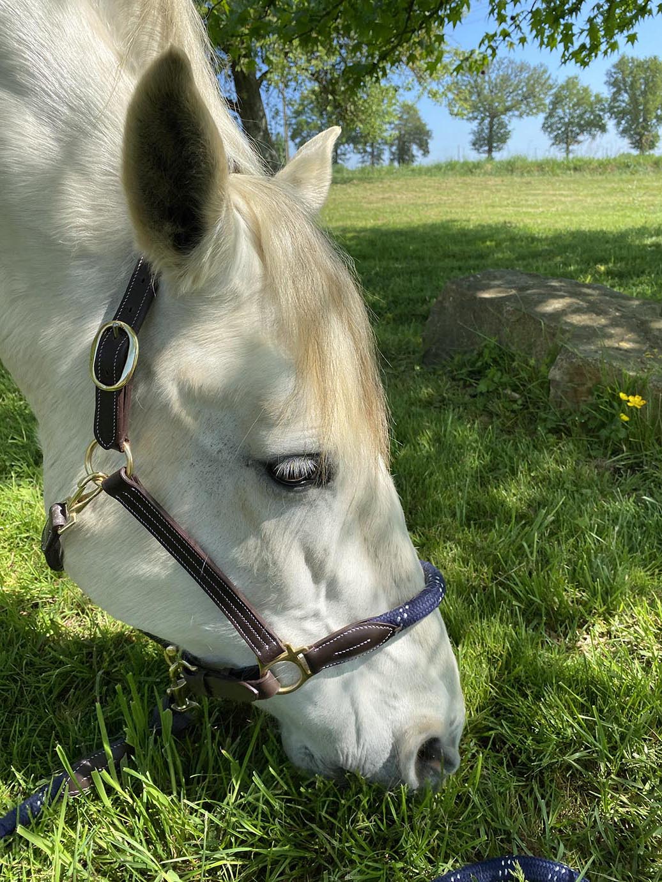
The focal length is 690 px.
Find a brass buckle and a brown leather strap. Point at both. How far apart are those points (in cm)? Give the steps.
Brass buckle: pixel (129, 354), depth ≈ 47.5 cm
Brown leather strap: pixel (195, 564), depth ≈ 52.0 cm
Offset in the image plane ≈ 15.8 cm
Depth offset = 52.0 - 47.5 = 4.5 cm
Distance = √(offset in the image plane² + depth offset²) = √(15.8² + 4.5²) = 16.4 cm
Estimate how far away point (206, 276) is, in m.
0.47
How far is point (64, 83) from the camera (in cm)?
49.8
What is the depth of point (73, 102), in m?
0.50
